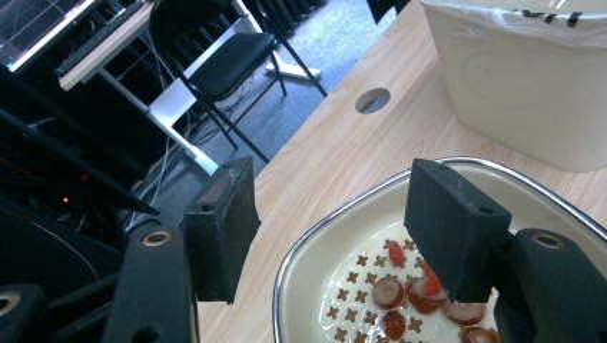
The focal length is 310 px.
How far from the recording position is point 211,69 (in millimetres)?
1302

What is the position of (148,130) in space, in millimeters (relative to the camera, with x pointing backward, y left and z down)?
(-1859, 927, -244)

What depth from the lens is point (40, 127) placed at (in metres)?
1.135

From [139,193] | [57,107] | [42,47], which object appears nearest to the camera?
[42,47]

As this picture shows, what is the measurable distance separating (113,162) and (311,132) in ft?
5.750

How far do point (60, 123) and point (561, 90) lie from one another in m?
1.925

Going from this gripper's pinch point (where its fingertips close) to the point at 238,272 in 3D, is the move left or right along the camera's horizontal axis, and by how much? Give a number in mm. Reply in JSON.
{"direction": "left", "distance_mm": 28}

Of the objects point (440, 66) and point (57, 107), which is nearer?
point (440, 66)

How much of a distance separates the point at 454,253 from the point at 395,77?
39.3cm

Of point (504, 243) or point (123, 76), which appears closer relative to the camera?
point (504, 243)

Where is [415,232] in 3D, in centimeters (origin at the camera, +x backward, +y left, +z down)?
(-10.0, -3.7, 2.0)

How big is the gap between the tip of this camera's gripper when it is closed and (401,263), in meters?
0.081

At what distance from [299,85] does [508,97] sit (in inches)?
60.34

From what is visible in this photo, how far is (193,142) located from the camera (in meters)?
1.917

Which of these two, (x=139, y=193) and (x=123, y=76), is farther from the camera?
(x=139, y=193)

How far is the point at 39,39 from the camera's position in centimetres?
119.3

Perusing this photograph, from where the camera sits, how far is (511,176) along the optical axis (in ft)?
0.465

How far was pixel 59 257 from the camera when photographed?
108.1cm

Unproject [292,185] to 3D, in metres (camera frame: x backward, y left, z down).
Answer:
(-0.401, 0.012, 0.018)

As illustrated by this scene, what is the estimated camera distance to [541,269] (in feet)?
0.192

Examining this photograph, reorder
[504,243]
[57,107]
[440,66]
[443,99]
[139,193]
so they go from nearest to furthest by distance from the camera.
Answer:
[504,243] → [443,99] → [440,66] → [57,107] → [139,193]

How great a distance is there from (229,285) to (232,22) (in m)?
2.013

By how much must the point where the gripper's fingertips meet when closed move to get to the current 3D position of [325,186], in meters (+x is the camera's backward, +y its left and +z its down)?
(-0.260, -0.018, 0.012)

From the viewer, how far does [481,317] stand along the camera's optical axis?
0.134 metres

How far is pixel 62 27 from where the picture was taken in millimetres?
1236

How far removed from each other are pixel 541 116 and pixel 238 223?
0.247 m

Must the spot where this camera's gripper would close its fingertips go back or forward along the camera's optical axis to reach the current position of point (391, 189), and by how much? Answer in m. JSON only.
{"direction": "forward", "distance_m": 0.060}
